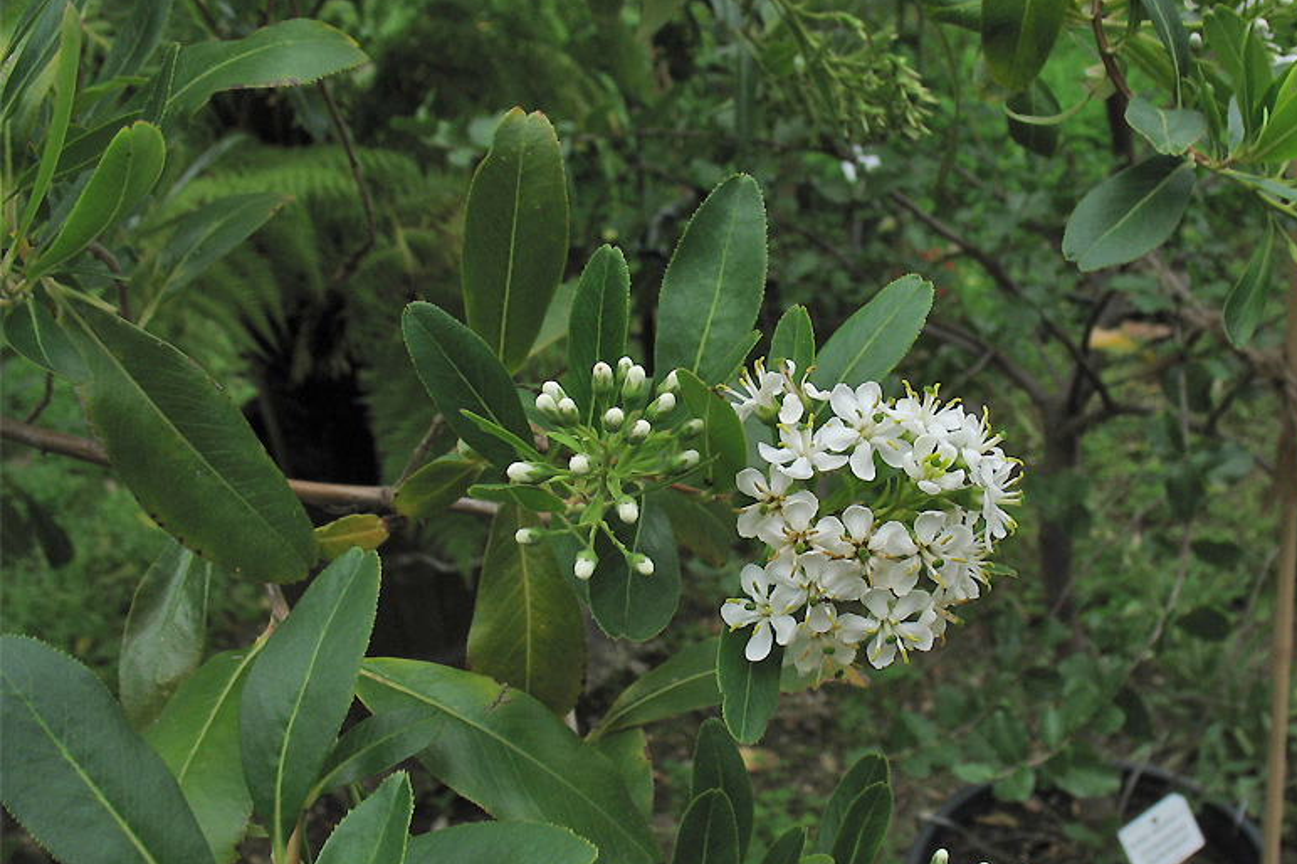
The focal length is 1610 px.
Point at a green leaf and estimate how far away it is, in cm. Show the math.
Position in the image: (304, 690)
Edges: (271, 851), (351, 552)
Apparent size = sqrt((351 - 271)**2 + (851 - 552)**2) = 310 px
Real size ~ 7.4 cm
Distance from the camera = focal length * real size / apparent size = 1610 * 7.4 / 310 = 38.4 cm
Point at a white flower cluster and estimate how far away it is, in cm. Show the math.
Position in the image: (862, 520)
Edges: (802, 671), (913, 392)
Apparent size = sqrt((913 - 802)**2 + (671 - 392)**2) = 300 px
Real size ~ 7.2 cm
Distance from the camera = focal length * real size / apparent size = 1610 * 7.2 / 300 = 38.6 cm
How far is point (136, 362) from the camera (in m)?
0.425
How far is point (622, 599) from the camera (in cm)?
39.2
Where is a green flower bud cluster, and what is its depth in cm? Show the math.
Position in the image: (603, 458)
Edges: (533, 543), (674, 374)
Apparent size = sqrt((674 - 533)**2 + (543 - 374)**2) = 220 px
Real size ~ 5.4 cm
Distance from the camera = focal length * real size / apparent size = 1610 * 5.4 / 220 = 39.5 cm
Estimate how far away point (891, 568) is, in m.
0.381
